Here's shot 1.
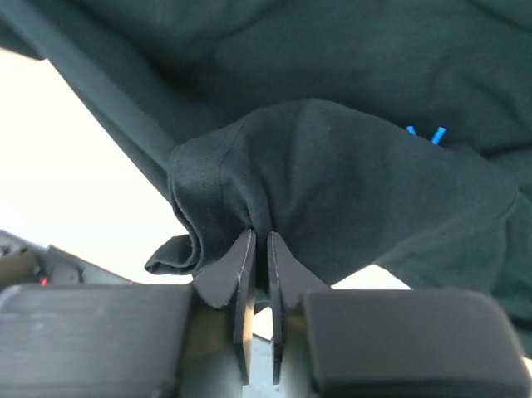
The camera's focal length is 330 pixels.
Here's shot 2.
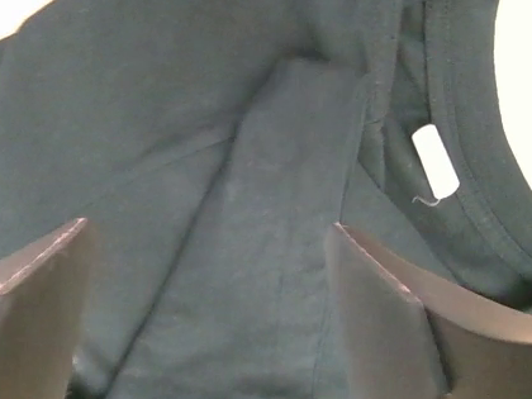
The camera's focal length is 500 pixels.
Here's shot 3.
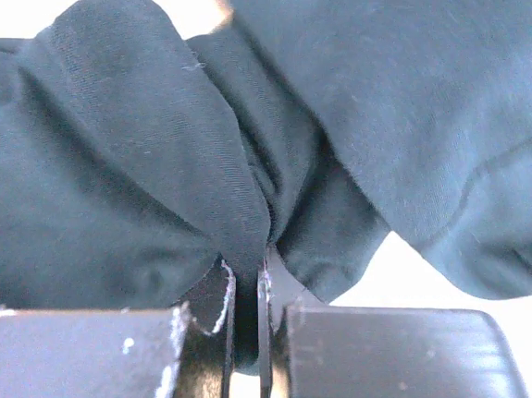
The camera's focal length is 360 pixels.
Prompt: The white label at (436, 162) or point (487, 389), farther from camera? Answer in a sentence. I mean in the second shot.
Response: Of the pair the white label at (436, 162) and point (487, 389), the one farther out is the white label at (436, 162).

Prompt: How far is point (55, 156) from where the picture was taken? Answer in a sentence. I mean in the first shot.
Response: The camera is separated from point (55, 156) by 40.2 cm.

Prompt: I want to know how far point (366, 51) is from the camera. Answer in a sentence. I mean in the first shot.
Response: Point (366, 51) is at a depth of 22.6 cm.

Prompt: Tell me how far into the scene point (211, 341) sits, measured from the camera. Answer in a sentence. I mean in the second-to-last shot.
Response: From where the picture was taken, point (211, 341) is about 28.5 cm away.

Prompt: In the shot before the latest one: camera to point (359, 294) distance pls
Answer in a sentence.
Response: From where the picture was taken, point (359, 294) is about 12.4 cm away.

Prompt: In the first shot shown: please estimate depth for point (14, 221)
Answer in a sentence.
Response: The distance from the camera to point (14, 221) is 48.3 cm.

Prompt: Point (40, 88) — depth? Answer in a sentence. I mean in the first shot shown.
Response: The camera is separated from point (40, 88) by 38.3 cm.

